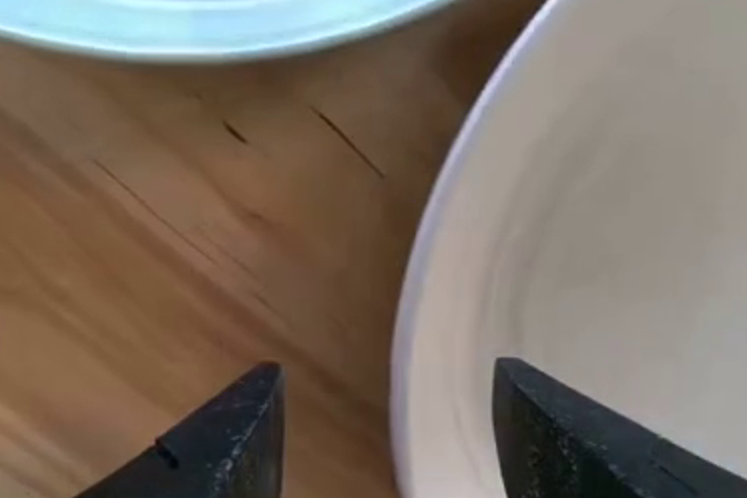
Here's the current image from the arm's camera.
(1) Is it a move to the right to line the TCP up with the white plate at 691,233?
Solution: yes
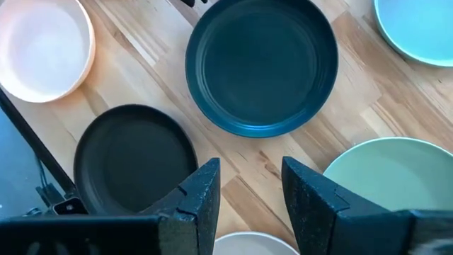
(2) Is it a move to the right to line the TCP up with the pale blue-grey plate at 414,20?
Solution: yes
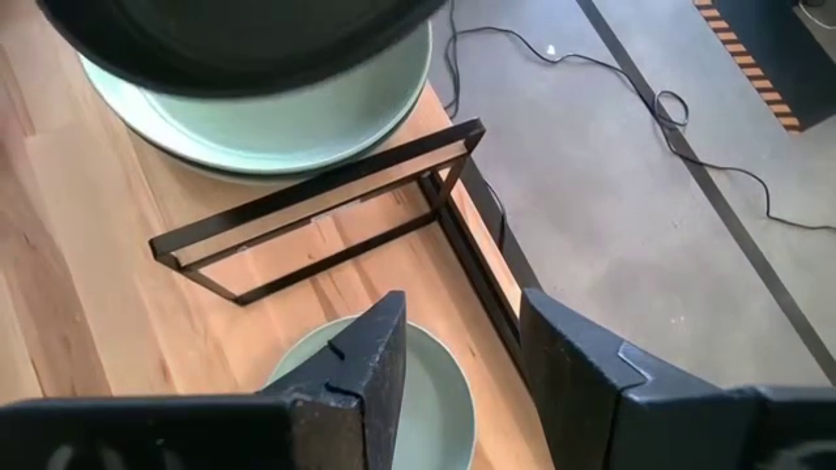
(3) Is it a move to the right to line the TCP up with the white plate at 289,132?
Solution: no
